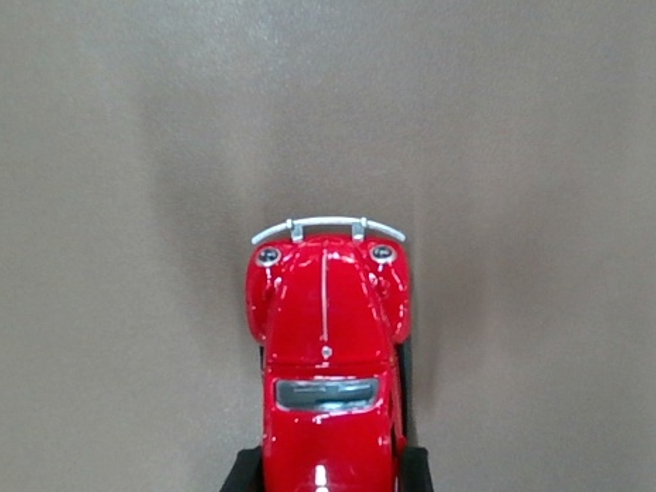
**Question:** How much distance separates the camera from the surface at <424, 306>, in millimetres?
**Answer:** 169

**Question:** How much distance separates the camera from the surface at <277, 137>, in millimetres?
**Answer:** 165

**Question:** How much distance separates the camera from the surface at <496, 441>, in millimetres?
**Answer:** 174

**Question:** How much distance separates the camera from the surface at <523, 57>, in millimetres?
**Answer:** 157

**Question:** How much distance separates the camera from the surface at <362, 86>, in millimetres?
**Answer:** 161

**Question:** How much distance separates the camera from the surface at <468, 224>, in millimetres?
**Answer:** 165

